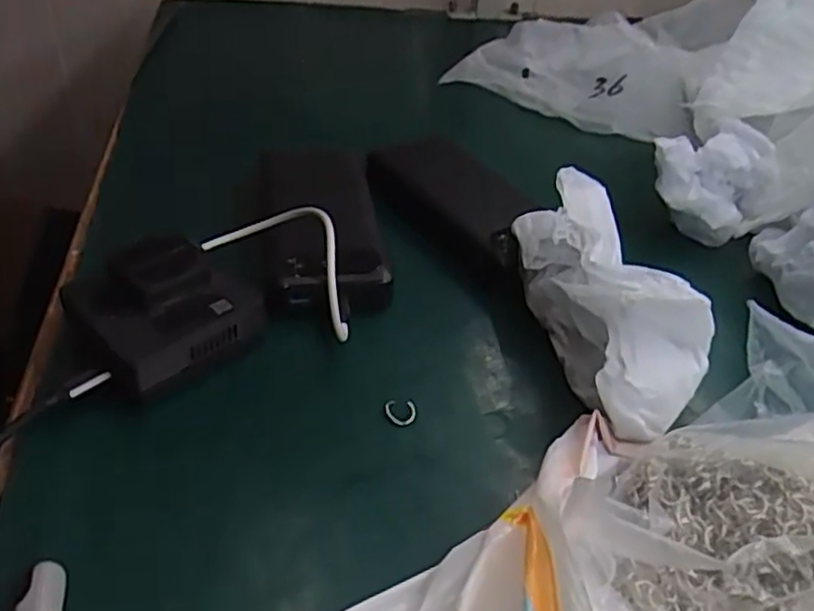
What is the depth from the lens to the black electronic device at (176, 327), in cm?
35.7
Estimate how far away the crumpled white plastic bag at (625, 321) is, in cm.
37.7
